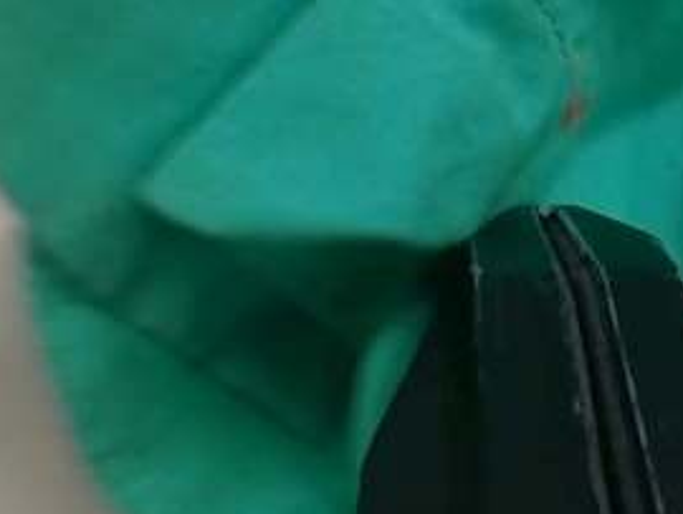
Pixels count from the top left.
Looking at this photo, what's the depth of the spot at (x=605, y=251)? A rough figure will do.
=> The spot at (x=605, y=251) lies at roughly 7 cm from the camera.
Looking at this photo, what's the depth of the spot at (x=418, y=105)? A rough figure will do.
=> From the lens, the spot at (x=418, y=105) is about 8 cm away.
What is the distance between the camera and the spot at (x=115, y=51)? A rough figure will do.
=> The spot at (x=115, y=51) lies at roughly 8 cm from the camera.
